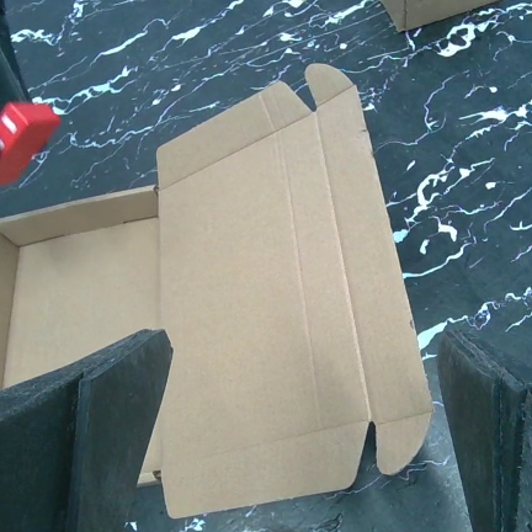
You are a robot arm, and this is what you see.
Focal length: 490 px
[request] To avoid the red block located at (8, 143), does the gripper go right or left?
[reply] right
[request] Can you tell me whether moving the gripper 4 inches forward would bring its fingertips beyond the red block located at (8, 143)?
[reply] No
